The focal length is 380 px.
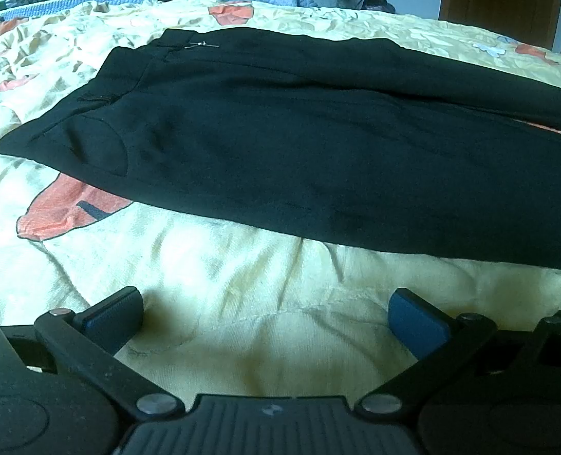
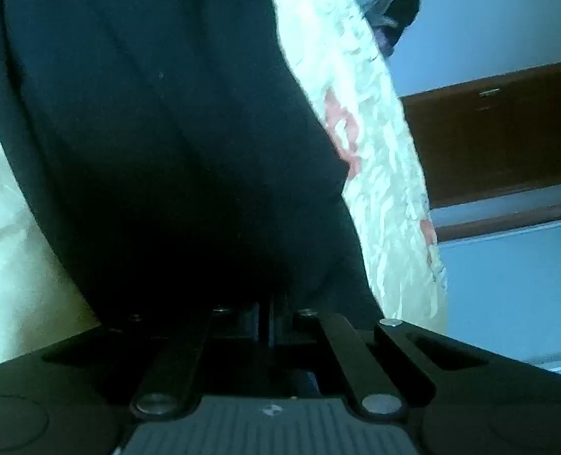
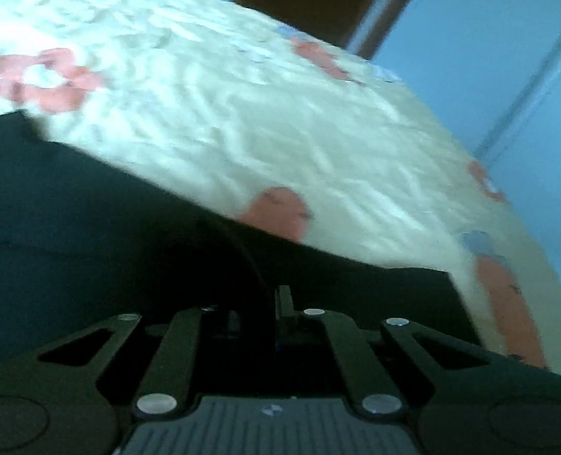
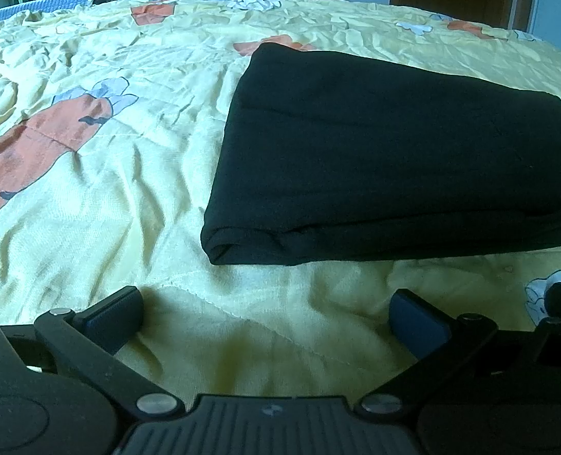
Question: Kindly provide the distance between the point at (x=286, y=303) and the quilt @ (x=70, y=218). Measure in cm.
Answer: The distance from the point at (x=286, y=303) to the quilt @ (x=70, y=218) is 12.2 centimeters.

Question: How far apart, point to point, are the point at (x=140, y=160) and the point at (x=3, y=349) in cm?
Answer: The real-world distance between the point at (x=140, y=160) and the point at (x=3, y=349) is approximately 17.2 centimeters.

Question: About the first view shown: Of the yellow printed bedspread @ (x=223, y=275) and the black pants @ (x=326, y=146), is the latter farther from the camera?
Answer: yep

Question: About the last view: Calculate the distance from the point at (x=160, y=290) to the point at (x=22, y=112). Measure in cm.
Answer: The 3D distance between the point at (x=160, y=290) and the point at (x=22, y=112) comes to 26.0 centimeters.

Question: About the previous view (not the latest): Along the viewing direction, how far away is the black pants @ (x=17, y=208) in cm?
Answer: The range from the camera to the black pants @ (x=17, y=208) is 14.7 centimeters.

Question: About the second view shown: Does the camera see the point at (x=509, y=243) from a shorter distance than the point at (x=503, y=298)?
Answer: nope

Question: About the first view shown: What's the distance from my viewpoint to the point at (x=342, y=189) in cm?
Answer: The depth of the point at (x=342, y=189) is 19.9 centimeters.

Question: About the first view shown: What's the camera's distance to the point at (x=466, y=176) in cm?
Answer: The point at (x=466, y=176) lies at roughly 20.8 centimeters from the camera.

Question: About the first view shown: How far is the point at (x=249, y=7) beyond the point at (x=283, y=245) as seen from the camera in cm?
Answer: Along the optical axis, the point at (x=249, y=7) lies beyond the point at (x=283, y=245) by 47.3 centimeters.

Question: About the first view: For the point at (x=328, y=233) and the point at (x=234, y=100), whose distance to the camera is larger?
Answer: Between the point at (x=328, y=233) and the point at (x=234, y=100), the object deeper in the scene is the point at (x=234, y=100).

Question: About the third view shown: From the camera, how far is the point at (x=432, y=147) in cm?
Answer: The distance from the camera to the point at (x=432, y=147) is 49.8 centimeters.

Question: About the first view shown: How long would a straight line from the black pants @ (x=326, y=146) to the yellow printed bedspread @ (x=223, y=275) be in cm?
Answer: Going straight from the black pants @ (x=326, y=146) to the yellow printed bedspread @ (x=223, y=275) covers 11.4 centimeters.

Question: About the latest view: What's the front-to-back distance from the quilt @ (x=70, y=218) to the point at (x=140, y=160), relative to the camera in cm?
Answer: Along the optical axis, the point at (x=140, y=160) is offset behind the quilt @ (x=70, y=218) by 4.3 centimeters.

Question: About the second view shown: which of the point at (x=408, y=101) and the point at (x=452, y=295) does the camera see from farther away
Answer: Between the point at (x=452, y=295) and the point at (x=408, y=101), the one that lies farther from the camera is the point at (x=408, y=101).

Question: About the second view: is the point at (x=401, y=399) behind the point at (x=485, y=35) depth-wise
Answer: nope

